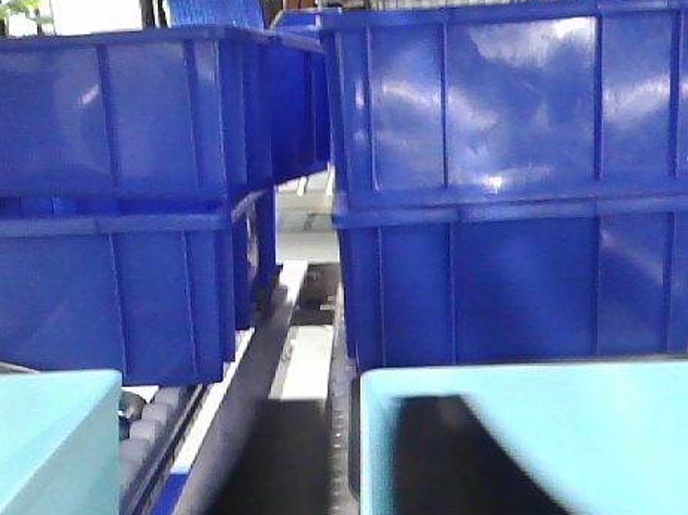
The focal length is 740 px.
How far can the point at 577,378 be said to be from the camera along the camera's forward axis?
43.7cm

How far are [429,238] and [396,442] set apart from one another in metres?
0.584

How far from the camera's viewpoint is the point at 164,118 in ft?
2.429

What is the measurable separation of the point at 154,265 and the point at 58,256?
9.0cm

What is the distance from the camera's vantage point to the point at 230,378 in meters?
0.755

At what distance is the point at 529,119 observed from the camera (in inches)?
27.09

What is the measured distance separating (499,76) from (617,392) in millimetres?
346

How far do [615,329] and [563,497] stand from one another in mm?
320

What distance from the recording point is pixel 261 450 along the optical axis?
5.73 inches

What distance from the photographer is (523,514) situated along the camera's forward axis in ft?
0.322

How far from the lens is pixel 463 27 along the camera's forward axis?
661 millimetres

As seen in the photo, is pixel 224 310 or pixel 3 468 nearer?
pixel 3 468

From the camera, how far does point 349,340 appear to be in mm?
760

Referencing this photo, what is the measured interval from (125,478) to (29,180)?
1.239 ft

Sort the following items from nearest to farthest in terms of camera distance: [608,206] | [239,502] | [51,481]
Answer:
[239,502], [51,481], [608,206]

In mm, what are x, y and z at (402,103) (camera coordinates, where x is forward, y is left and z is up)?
(687, -55, 145)

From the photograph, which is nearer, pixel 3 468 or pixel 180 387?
pixel 3 468

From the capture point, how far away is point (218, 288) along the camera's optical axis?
719 mm

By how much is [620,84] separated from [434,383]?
0.396 m

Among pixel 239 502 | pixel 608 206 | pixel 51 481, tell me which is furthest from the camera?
pixel 608 206

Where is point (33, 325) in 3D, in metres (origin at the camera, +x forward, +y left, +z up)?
(0.722, 0.301, -0.066)

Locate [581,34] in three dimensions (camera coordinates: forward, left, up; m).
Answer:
(0.665, -0.215, 0.202)

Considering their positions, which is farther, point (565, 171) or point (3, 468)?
point (565, 171)
